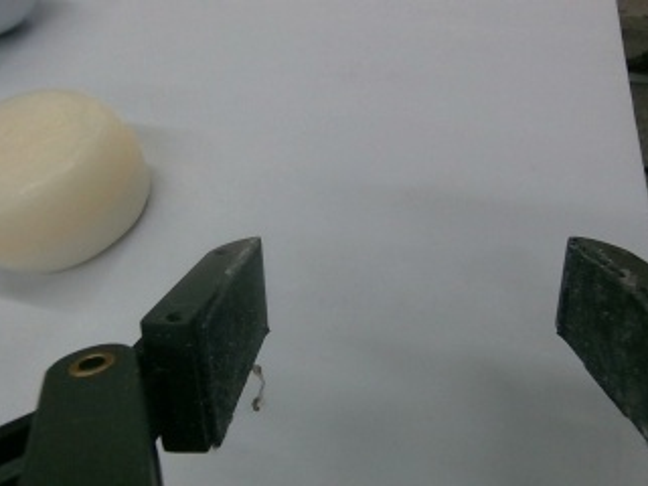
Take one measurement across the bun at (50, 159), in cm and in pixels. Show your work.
Actual size ≈ 6.4 cm
Opposite edges: (50, 92), (50, 272)
Apparent size = 272 − 92 = 180 px
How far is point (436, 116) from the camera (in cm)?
18.0
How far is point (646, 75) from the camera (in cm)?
139.4
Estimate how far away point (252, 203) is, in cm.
16.3
